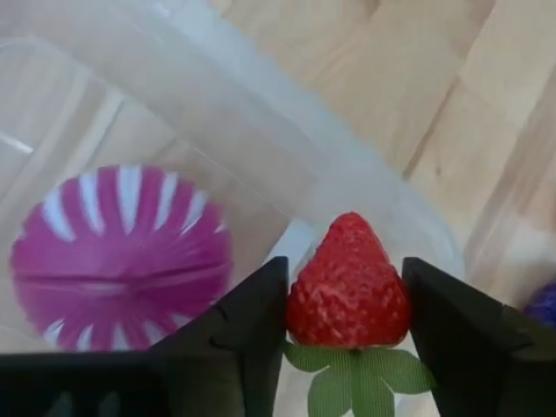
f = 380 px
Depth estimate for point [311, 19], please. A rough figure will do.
The camera is 14 cm from point [311, 19].
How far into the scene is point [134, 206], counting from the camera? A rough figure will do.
About 10 cm.
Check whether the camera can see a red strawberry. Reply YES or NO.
YES
